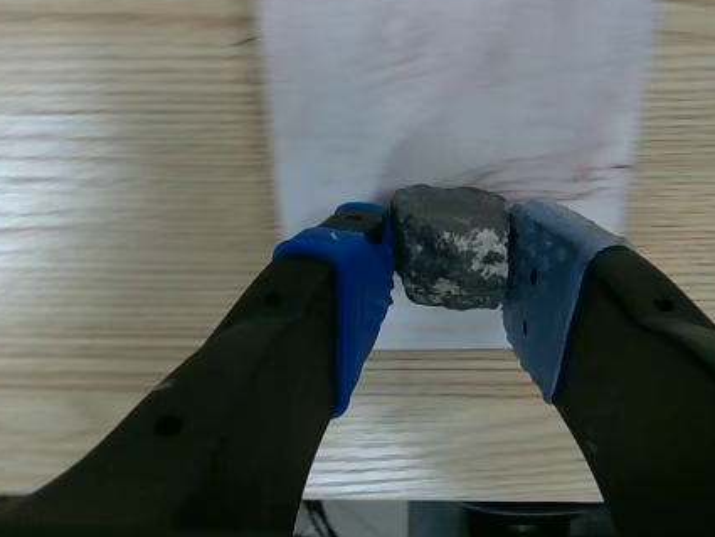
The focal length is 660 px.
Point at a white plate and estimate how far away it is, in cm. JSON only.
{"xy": [458, 15], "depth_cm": 10.3}
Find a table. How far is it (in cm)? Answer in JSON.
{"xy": [46, 66], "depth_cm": 11.8}
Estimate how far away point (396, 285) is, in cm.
13.7
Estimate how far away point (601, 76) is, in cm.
10.7
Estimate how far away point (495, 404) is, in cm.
15.5
